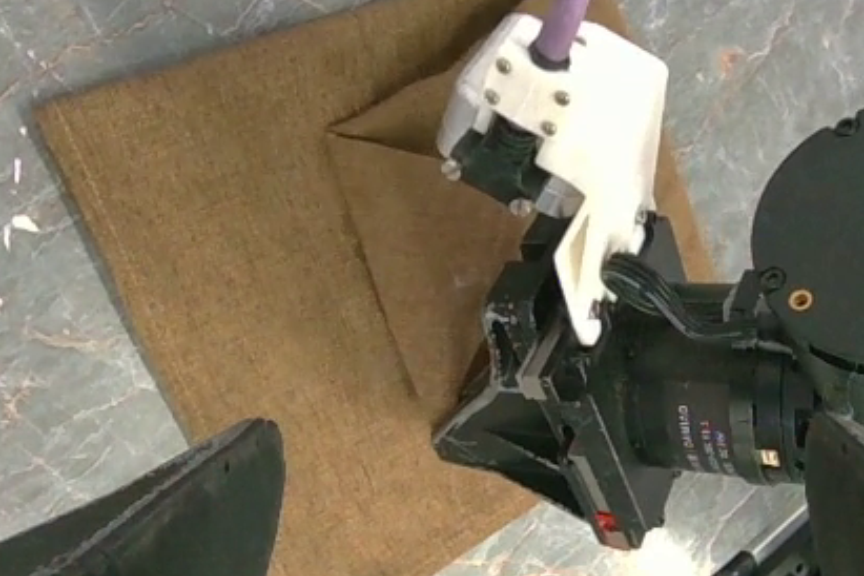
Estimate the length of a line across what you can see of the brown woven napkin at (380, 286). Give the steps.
True span ~ 23.4 cm
Endpoints: (300, 28), (463, 552)
Span in pixels = sqrt((463 - 300)**2 + (552 - 28)**2) = 549 px
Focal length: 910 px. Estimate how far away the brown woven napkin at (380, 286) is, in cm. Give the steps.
Depth = focal length * true span / span in pixels = 910 * 23.4 / 549 = 38.8 cm
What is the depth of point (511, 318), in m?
0.249
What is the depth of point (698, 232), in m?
0.476
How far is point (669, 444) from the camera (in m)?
0.260
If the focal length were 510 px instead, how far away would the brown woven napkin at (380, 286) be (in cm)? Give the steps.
Depth = focal length * true span / span in pixels = 510 * 23.4 / 549 = 21.7 cm
